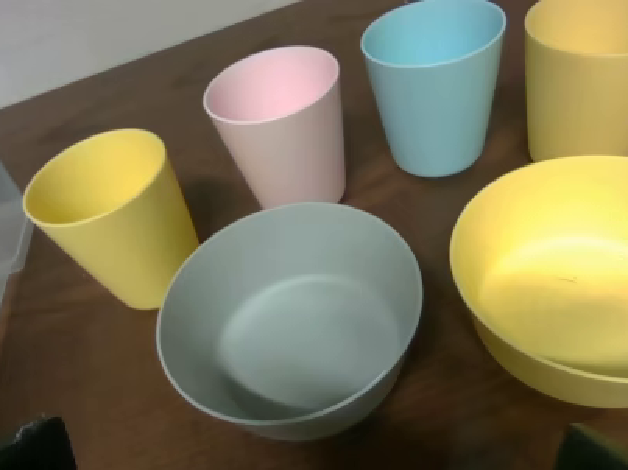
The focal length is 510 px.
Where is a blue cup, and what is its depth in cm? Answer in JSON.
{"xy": [432, 39], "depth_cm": 30.1}
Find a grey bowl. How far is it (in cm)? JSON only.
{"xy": [290, 308], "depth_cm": 27.5}
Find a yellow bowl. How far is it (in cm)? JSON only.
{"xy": [624, 270], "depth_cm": 24.3}
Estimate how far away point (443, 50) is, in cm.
30.3
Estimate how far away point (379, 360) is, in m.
0.242
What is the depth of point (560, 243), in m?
0.257
